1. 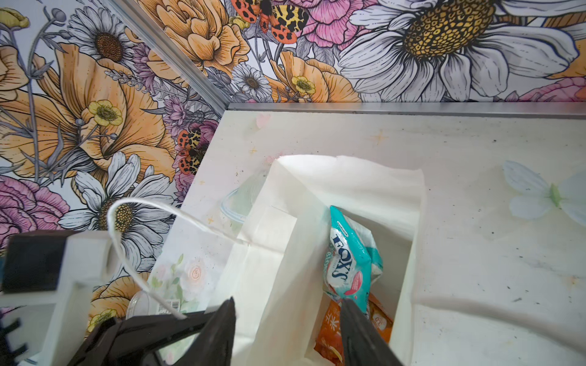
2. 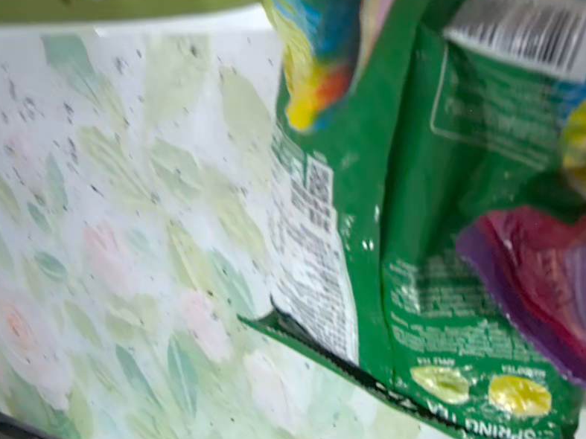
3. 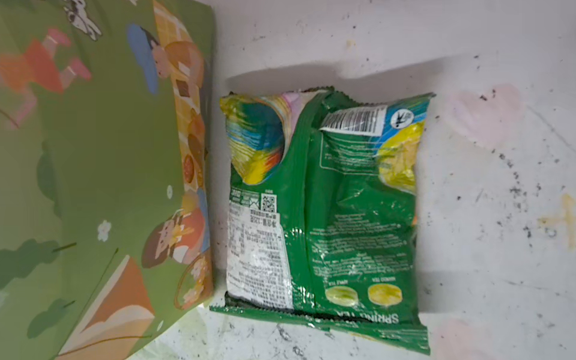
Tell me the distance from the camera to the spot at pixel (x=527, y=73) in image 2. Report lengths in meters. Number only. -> 0.103
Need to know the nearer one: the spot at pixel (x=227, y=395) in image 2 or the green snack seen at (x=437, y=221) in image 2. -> green snack seen at (x=437, y=221) in image 2
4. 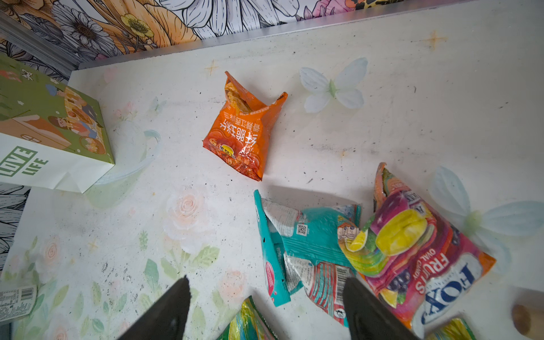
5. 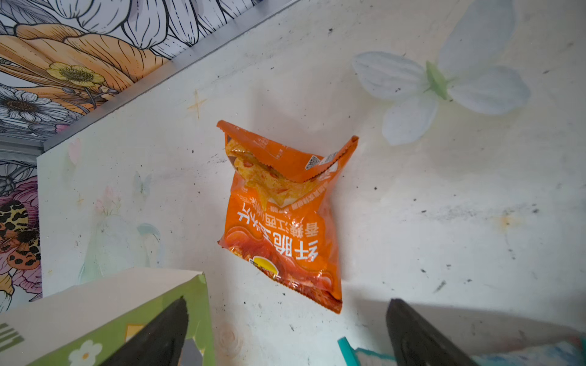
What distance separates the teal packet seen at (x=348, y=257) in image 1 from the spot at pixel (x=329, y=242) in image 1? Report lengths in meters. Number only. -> 0.029
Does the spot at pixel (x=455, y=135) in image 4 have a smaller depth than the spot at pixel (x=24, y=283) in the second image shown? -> Yes.
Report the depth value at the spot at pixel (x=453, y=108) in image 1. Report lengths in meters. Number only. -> 0.385
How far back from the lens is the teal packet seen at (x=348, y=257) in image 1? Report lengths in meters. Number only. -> 0.248
